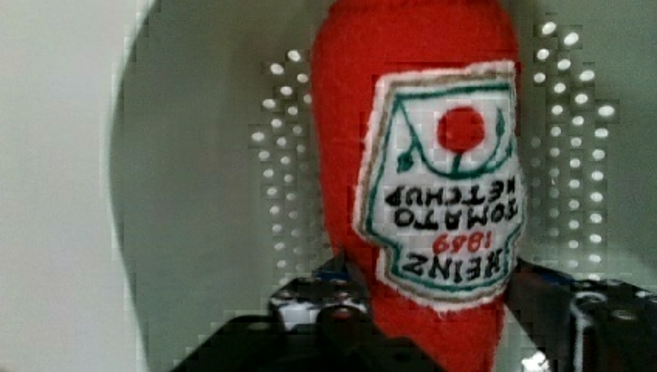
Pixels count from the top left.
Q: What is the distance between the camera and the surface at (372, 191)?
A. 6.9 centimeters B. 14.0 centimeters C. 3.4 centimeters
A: B
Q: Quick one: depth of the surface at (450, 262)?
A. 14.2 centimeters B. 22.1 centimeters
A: A
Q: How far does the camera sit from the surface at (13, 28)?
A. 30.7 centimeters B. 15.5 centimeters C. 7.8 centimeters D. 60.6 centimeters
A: B
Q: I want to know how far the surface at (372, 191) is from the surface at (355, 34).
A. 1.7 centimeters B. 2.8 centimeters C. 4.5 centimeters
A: C
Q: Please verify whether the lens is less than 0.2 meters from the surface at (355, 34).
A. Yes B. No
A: A
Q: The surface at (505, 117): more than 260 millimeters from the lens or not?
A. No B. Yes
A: A
